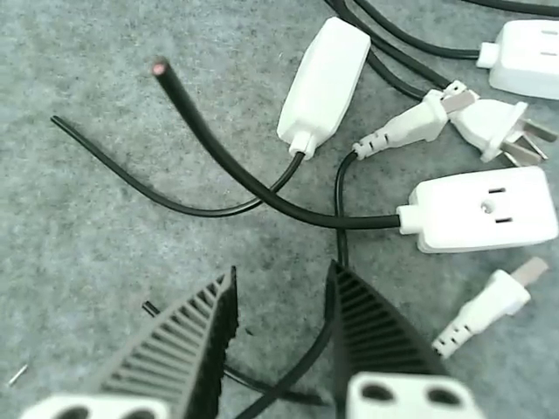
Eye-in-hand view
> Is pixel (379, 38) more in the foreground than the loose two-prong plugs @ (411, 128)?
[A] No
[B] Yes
[A]
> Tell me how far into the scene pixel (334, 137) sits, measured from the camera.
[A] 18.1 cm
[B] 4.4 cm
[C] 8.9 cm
[A]
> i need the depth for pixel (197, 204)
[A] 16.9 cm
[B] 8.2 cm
[A]
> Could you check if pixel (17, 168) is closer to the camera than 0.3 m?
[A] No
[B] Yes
[B]
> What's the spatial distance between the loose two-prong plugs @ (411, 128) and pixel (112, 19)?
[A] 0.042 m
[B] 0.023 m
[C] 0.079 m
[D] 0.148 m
[D]
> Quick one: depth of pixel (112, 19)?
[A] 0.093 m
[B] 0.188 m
[B]
